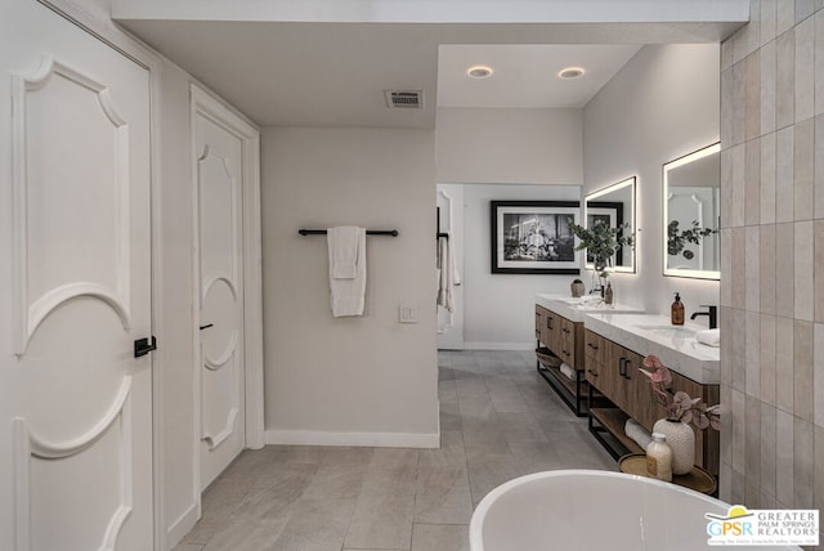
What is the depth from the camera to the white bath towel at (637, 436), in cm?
262.0
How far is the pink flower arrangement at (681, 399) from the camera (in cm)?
175.0
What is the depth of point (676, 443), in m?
1.692
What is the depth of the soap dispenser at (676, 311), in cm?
284.4
